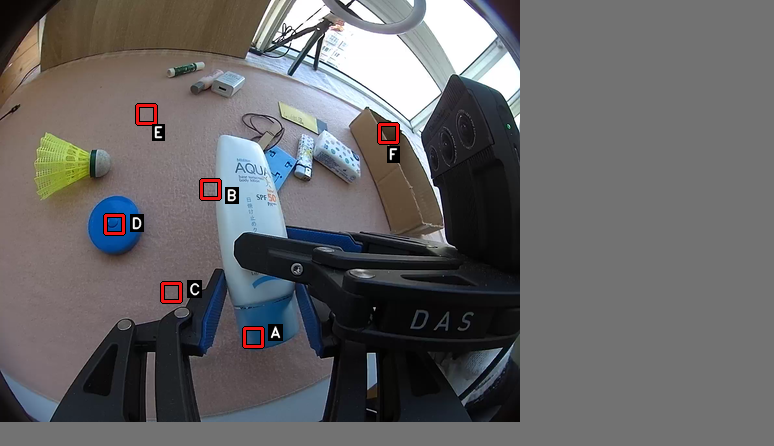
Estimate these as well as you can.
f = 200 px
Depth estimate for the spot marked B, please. Depth: 19.0 centimeters.
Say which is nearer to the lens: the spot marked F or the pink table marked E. The pink table marked E is closer to the camera.
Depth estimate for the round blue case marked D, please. Maybe 13.0 centimeters.
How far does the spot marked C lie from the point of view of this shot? That's 14.2 centimeters.
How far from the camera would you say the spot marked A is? I'd estimate 10.3 centimeters.
